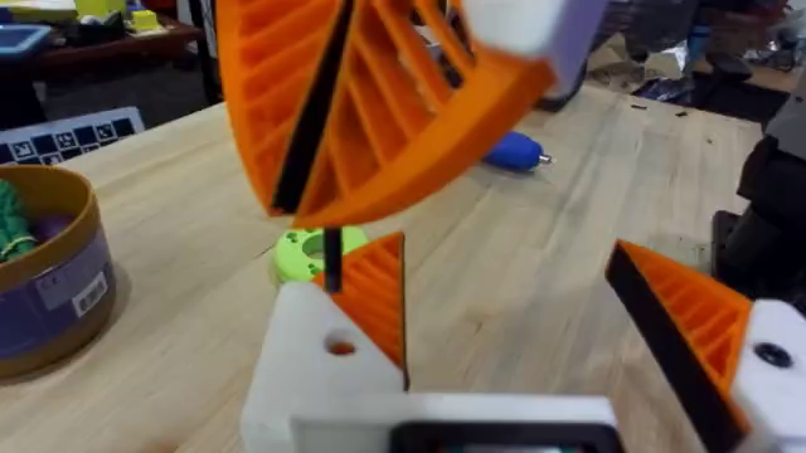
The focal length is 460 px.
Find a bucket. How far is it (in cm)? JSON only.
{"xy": [52, 302], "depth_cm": 29.8}
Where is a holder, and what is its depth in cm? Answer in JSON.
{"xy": [292, 259], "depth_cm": 40.5}
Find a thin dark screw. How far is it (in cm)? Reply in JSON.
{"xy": [330, 257], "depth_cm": 12.1}
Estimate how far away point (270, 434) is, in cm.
10.6
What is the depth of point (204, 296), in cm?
39.1
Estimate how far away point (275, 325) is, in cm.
11.3
